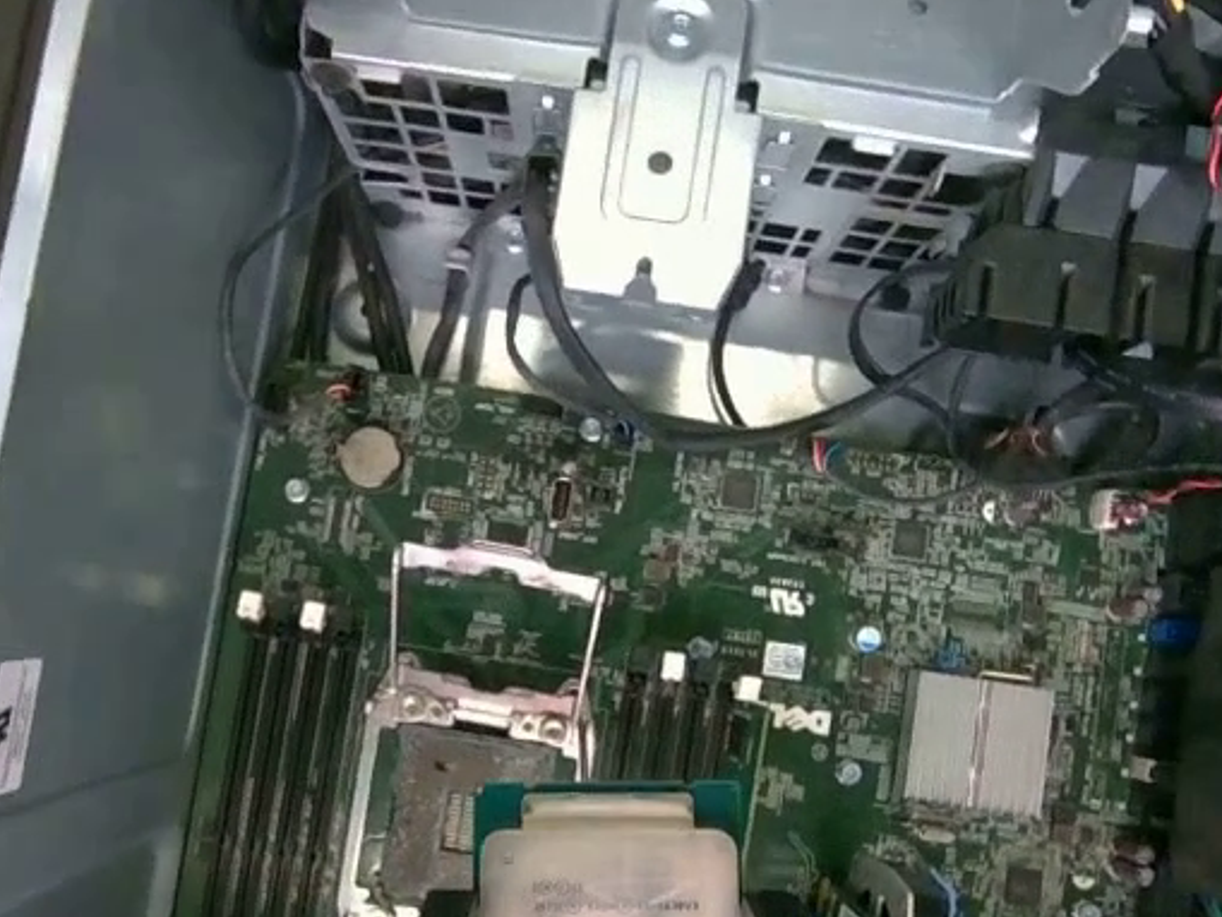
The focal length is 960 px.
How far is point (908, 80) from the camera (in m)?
0.242
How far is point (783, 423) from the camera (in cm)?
31.1
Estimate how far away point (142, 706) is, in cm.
27.2
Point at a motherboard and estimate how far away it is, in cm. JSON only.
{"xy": [490, 589], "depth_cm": 31.6}
